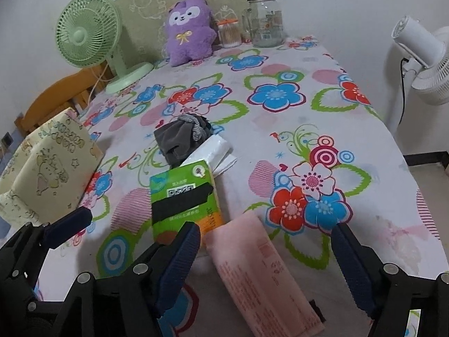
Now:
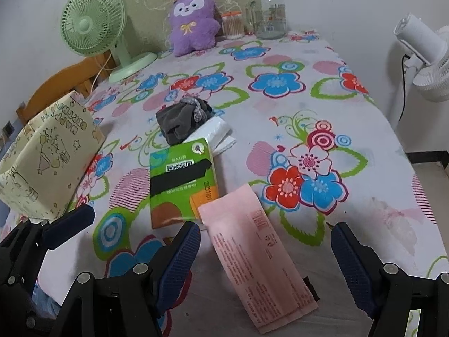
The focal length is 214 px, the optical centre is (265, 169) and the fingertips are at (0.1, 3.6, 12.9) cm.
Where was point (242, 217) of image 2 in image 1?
[247, 244]
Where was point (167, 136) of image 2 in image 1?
[166, 156]
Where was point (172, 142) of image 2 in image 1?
[172, 162]
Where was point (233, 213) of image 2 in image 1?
[237, 240]
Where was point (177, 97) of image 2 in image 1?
[175, 111]
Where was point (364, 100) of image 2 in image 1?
[366, 111]
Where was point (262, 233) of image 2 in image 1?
[268, 261]
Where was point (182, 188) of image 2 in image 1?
[184, 214]
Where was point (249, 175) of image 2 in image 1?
[252, 196]
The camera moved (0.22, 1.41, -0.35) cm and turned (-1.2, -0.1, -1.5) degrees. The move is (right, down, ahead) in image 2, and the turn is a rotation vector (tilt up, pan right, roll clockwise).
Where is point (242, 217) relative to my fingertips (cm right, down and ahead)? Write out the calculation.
Same point in image 1: (247, 244)
Lens distortion: too large to triangulate
Depth by eye ≈ 11.5 cm
Right of the camera = (x − centre x) × depth ÷ focal length = (242 − 265) × 11.5 ÷ 214 = -1.2 cm
Down from the camera = (y − centre y) × depth ÷ focal length = (217 − 169) × 11.5 ÷ 214 = 2.6 cm
Offset = (right, down, depth) − fingertips = (-1.2, 2.6, 11.5) − (0.1, 3.6, 12.9) = (-1.3, -1.0, -1.4) cm
Between the fingers? maybe
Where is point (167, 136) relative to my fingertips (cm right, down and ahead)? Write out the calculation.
Same point in image 1: (166, 156)
Lens distortion: too large to triangulate
Depth by eye ≈ 20.3 cm
Right of the camera ≈ -10.1 cm
Down from the camera ≈ -3.4 cm
Offset = (right, down, depth) − fingertips = (-10.1, -3.4, 20.3) − (0.1, 3.6, 12.9) = (-10.2, -7.0, 7.4) cm
Between the fingers? no
